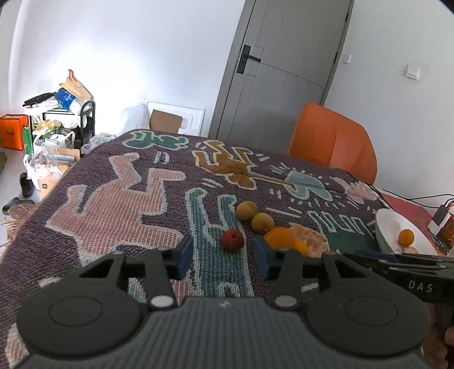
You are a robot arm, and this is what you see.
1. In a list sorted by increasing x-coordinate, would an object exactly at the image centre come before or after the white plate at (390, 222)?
Before.
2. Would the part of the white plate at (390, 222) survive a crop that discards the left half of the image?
Yes.
